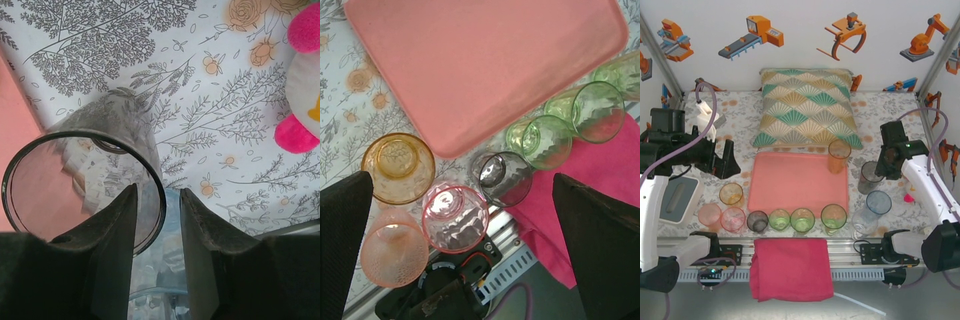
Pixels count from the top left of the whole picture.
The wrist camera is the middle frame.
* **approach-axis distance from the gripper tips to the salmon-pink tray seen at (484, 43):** 31 centimetres
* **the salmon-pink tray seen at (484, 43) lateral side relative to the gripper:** right
